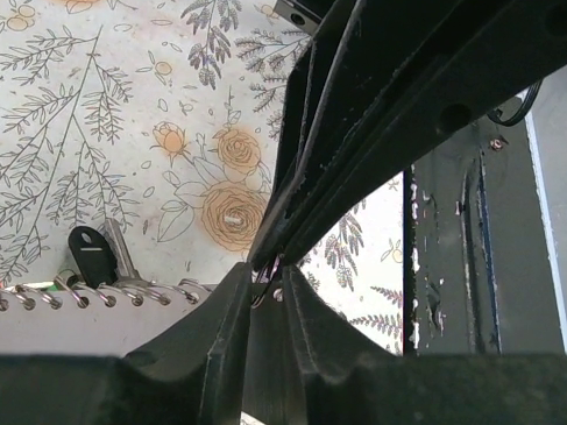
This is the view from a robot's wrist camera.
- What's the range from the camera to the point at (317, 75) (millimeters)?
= 152
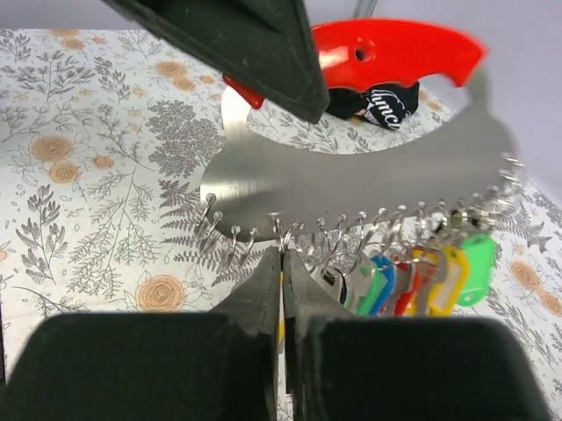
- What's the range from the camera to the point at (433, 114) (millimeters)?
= 619
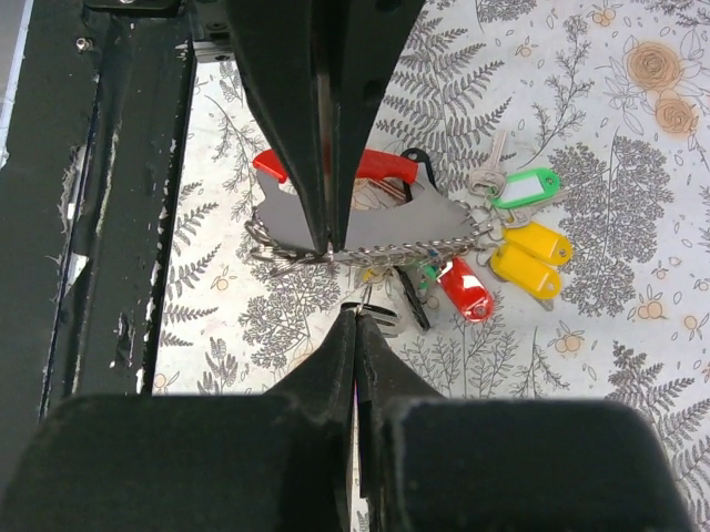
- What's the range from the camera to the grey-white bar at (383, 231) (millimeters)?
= 229
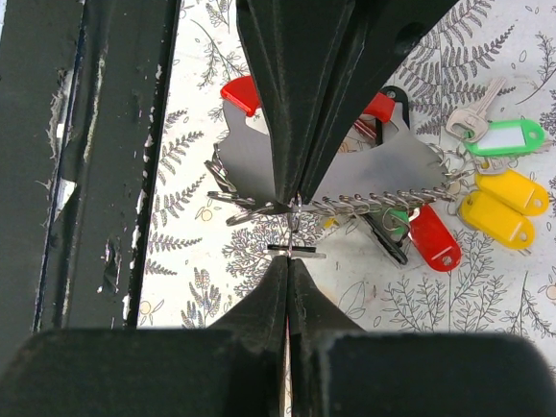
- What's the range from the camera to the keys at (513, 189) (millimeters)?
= 228
